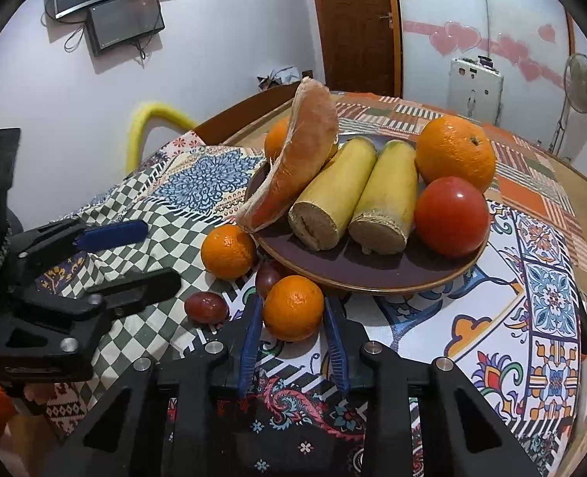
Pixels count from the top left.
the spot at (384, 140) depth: 23cm.
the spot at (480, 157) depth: 12cm.
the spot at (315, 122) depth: 13cm.
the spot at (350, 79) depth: 218cm.
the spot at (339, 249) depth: 15cm.
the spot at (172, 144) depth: 61cm.
